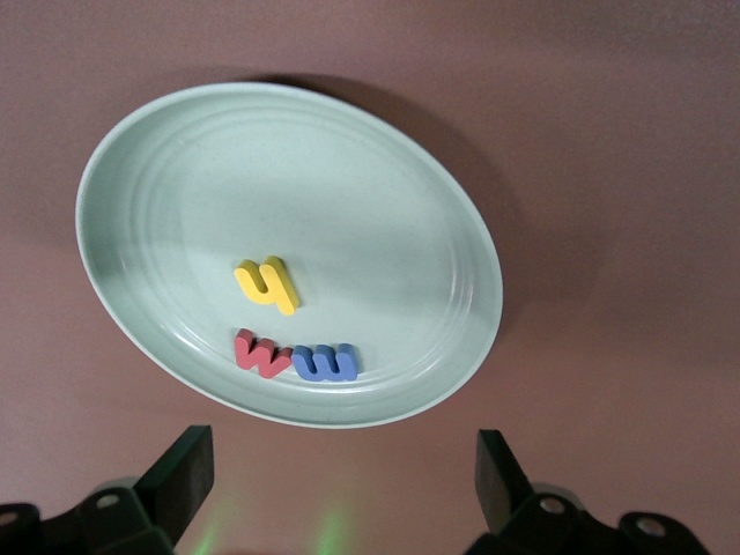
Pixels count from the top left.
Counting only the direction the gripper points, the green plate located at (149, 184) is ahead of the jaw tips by 49 millimetres.
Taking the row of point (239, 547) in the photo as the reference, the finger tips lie above it.
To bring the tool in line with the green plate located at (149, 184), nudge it left.
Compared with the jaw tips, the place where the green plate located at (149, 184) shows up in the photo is higher.
